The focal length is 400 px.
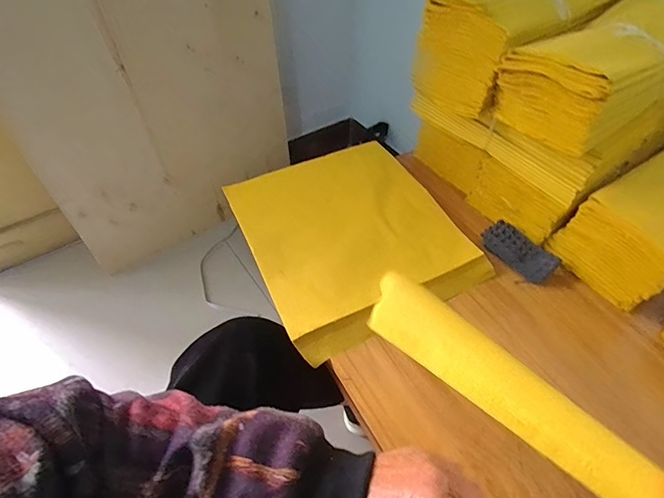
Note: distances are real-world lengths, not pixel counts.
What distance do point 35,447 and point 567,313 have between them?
579mm

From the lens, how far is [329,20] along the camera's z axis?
46.23 inches

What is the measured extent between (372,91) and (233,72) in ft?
1.853

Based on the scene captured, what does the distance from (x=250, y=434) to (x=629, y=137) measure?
589mm

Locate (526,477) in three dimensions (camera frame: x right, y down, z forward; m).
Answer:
(0.203, 0.237, 0.411)

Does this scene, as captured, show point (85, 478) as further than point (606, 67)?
No

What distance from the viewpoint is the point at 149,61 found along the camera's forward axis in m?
0.835

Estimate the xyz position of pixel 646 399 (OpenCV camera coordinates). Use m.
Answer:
(0.372, 0.179, 0.462)

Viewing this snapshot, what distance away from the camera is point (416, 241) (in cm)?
58.9

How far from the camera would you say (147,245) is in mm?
1130

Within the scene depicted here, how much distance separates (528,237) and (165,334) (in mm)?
980

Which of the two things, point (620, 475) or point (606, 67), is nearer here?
point (620, 475)

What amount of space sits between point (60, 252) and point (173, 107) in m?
0.506

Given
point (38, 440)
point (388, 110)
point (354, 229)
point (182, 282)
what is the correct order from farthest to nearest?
1. point (388, 110)
2. point (182, 282)
3. point (354, 229)
4. point (38, 440)

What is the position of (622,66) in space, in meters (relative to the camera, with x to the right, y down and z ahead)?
(0.317, -0.198, 0.426)

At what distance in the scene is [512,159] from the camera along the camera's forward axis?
0.586 m

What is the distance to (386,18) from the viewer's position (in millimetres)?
1255

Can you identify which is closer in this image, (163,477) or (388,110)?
(163,477)

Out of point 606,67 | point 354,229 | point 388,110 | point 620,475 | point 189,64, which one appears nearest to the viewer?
point 620,475

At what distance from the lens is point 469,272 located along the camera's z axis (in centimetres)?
56.1

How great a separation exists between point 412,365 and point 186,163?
31.35 inches

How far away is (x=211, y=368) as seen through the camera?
0.539 metres

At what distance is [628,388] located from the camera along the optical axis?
474mm
